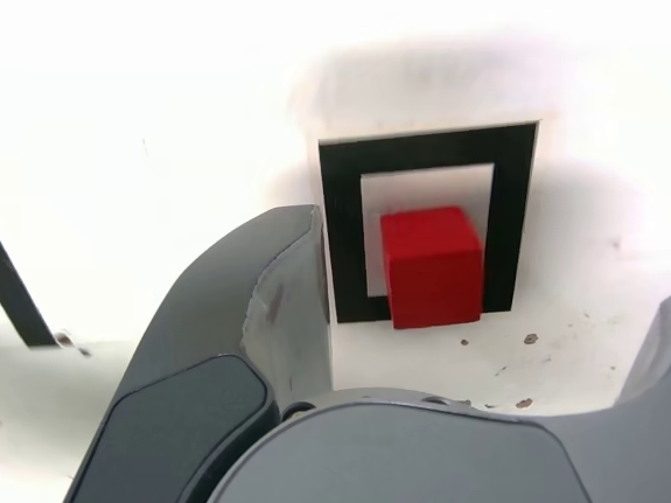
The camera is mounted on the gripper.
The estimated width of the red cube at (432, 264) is 4 centimeters.
